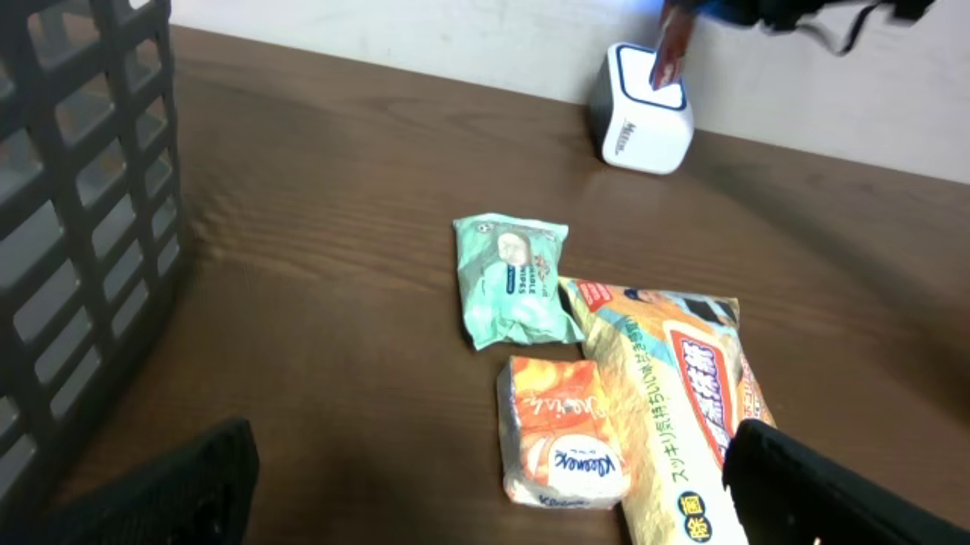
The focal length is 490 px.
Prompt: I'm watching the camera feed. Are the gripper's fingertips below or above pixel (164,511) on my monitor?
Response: Above.

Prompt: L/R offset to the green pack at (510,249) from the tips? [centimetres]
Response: Right by 1.4 cm.

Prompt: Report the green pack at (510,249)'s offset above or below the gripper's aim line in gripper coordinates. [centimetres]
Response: Down by 5.3 cm.

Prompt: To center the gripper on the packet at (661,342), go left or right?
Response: Right.

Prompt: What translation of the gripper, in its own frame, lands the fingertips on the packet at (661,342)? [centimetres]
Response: Right by 9.2 cm, then down by 7.5 cm, then forward by 14.6 cm.

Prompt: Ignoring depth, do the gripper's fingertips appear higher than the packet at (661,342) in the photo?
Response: No.

